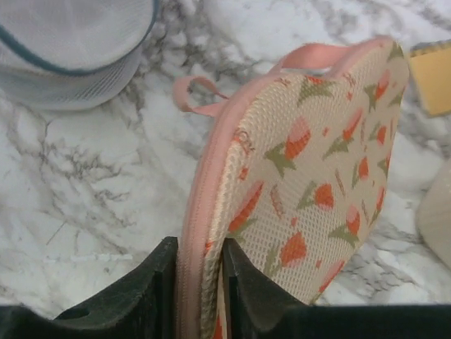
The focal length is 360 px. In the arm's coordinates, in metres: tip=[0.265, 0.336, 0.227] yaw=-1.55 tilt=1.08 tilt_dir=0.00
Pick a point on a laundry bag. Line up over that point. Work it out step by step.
Laundry bag: pixel (307, 164)
Where the gripper would land: (199, 243)
Gap right in the picture ≈ 0.061 m
Gap up in the picture ≈ 0.047 m
Picture right, in the arm's axes = (cos(yaw), sin(yaw)) = (cos(-1.55), sin(-1.55)) = (0.021, -1.000)
Picture up, in the arm's axes = (-sin(yaw), cos(yaw)) = (1.000, 0.021)
Move = gap right × picture right + gap up × picture up = 0.061 × (0.021, -1.000) + 0.047 × (1.000, 0.021) = (0.048, -0.060) m
Goal = tip + move = (0.265, 0.336) + (0.048, -0.060) = (0.313, 0.276) m
Length of the move = √(0.048² + (-0.060)²) = 0.077 m
Already lined up (within 0.02 m)? 0.077 ≥ 0.02, so no
